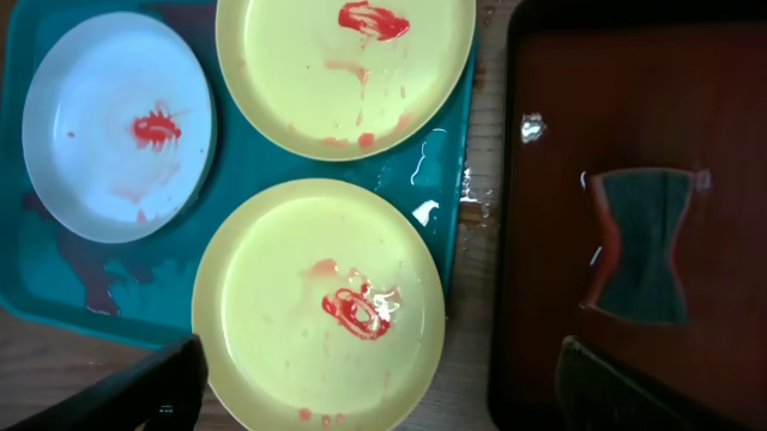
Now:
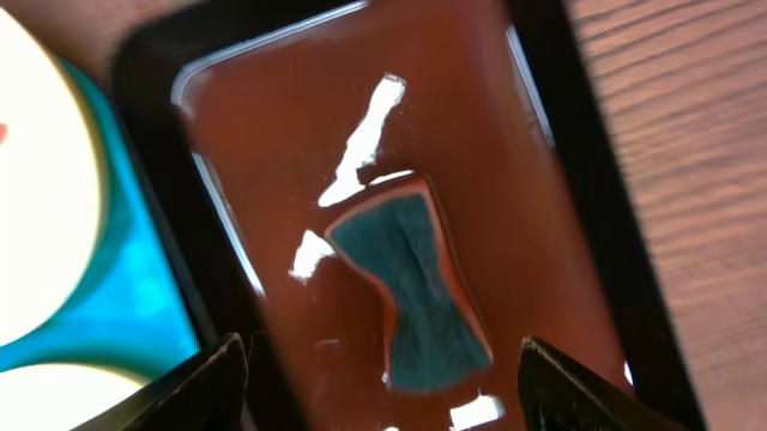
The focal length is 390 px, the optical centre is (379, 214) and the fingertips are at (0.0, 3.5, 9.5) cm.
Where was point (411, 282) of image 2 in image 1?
[658, 234]
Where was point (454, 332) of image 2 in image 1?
[668, 285]
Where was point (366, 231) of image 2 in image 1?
[638, 184]
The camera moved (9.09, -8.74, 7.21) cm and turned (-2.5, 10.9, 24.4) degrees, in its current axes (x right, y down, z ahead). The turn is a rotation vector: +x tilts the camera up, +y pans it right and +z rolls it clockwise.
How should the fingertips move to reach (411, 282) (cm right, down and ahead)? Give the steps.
In image 1: (658, 234)
Lens distortion: small
Without the rotation = (658, 234) rotated by (2.5, -10.9, -24.4) degrees = (543, 125)
Shift in y = 125 - 282 = -157 px
Pixels from centre = 125 - 214 = -89 px
Depth = (focal length × move down - pixels from centre × move ahead) / shift = (390 × (-8.74) - (-89) × 7.21) / (-157) = (-3408.6 - (-641.69)) / (-157) = -2766.91 / (-157) = 17.6 cm
Right of the camera = (x - centre x) × depth / focal length = (411 - 379) × 17.6 / 390 = 1.4 cm
Down from the camera = (y - centre y) × depth / focal length = (282 - 214) × 17.6 / 390 = 3.1 cm
Offset = (right, down, depth) - fingertips = (1.4, 3.1, 17.6) - (0.0, 3.5, 9.5) = (1.4, -0.4, 8.1) cm
Is that point where the fingertips would close? no
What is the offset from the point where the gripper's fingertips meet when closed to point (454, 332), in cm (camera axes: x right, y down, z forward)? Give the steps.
In image 1: (668, 285)
Lens distortion: small
Without the rotation = (668, 285) rotated by (2.5, -10.9, -24.4) degrees = (567, 164)
Shift in y = 164 - 332 = -168 px
Pixels from centre = 164 - 214 = -50 px
Depth = (focal length × move down - pixels from centre × move ahead) / shift = (390 × (-8.74) - (-50) × 7.21) / (-168) = (-3408.6 - (-360.5)) / (-168) = -3048.1 / (-168) = 18.1 cm
Right of the camera = (x - centre x) × depth / focal length = (454 - 379) × 18.1 / 390 = 3.5 cm
Down from the camera = (y - centre y) × depth / focal length = (332 - 214) × 18.1 / 390 = 5.5 cm
Offset = (right, down, depth) - fingertips = (3.5, 5.5, 18.1) - (0.0, 3.5, 9.5) = (3.5, 2.0, 8.6) cm
Is that point where the fingertips would close? no
